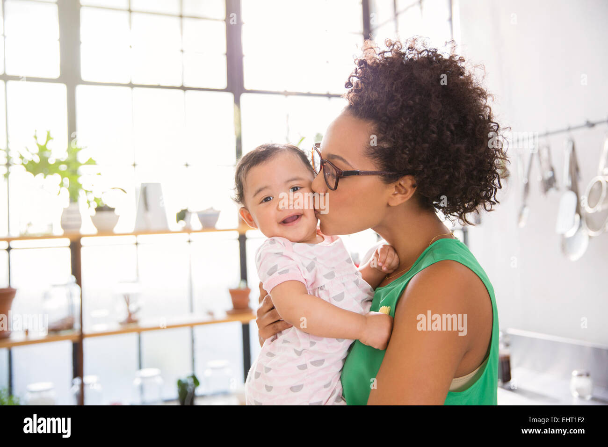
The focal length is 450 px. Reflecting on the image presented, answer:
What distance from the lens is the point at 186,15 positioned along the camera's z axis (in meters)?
3.53

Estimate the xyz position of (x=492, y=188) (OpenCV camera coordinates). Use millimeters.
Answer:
(465, -87, 1111)

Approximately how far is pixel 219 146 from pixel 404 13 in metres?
1.94

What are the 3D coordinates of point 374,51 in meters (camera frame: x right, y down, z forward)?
(0.18, -0.43, 1.12)

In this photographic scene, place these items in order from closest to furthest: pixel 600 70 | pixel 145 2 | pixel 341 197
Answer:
pixel 341 197
pixel 600 70
pixel 145 2

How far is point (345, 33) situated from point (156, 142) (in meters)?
1.99

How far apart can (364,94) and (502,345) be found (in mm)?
2259

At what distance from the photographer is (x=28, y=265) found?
3.04m

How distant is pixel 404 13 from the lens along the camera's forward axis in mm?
3836

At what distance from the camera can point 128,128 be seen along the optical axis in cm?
333

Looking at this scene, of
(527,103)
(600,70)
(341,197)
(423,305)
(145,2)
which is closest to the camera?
(423,305)

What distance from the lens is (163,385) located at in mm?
3248

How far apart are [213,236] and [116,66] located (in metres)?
1.44

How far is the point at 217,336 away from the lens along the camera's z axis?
11.5 feet

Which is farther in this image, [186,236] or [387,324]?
[186,236]

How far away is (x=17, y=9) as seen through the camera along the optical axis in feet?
10.1

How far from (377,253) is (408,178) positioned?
0.79 ft

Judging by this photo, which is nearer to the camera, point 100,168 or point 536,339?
point 536,339

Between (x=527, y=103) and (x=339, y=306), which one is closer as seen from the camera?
(x=339, y=306)

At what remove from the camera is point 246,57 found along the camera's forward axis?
12.2 feet

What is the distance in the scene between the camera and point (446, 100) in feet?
3.29

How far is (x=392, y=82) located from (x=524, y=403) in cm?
189

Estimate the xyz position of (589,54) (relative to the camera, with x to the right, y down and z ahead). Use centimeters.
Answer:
(149, -88, 235)
